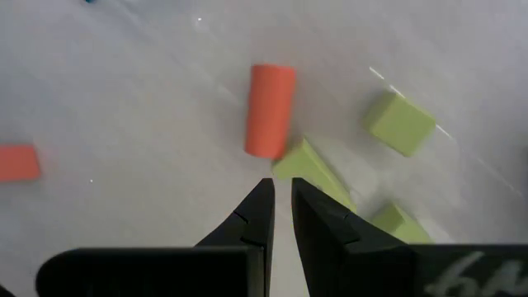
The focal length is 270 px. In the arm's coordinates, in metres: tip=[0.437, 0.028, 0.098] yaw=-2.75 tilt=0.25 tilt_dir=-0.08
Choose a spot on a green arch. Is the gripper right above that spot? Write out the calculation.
Green arch: pixel (313, 170)
Where the gripper would land: (302, 149)
Error right in the picture ≈ 0.007 m
Error up in the picture ≈ -0.014 m
Picture right, in the arm's axes = (cos(yaw), sin(yaw)) = (cos(-2.75), sin(-2.75)) = (-0.924, -0.382)
Picture up, in the arm's axes = (-sin(yaw), cos(yaw)) = (0.382, -0.924)
Move = error right × picture right + error up × picture up = 0.007 × (-0.924, -0.382) + (-0.014) × (0.382, -0.924) = (-0.012, 0.010) m
Goal = tip + move = (0.437, 0.028) + (-0.012, 0.010) = (0.425, 0.038) m
Length of the move = √((-0.012)² + 0.010²) = 0.016 m
Lined up (within 0.02 m)? 0.016 < 0.02, so yes
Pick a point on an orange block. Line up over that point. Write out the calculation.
Orange block: pixel (270, 123)
Where the gripper would land: (302, 149)
Error right in the picture ≈ -0.023 m
Error up in the picture ≈ 0.016 m
Picture right, in the arm's axes = (cos(yaw), sin(yaw)) = (cos(-2.75), sin(-2.75)) = (-0.924, -0.382)
Picture up, in the arm's axes = (-sin(yaw), cos(yaw)) = (0.382, -0.924)
Move = error right × picture right + error up × picture up = -0.023 × (-0.924, -0.382) + 0.016 × (0.382, -0.924) = (0.027, -0.006) m
Goal = tip + move = (0.437, 0.028) + (0.027, -0.006) = (0.464, 0.022) m
Length of the move = √(0.027² + (-0.006)²) = 0.028 m
Already lined up (within 0.02 m)? 0.028 ≥ 0.02, so no
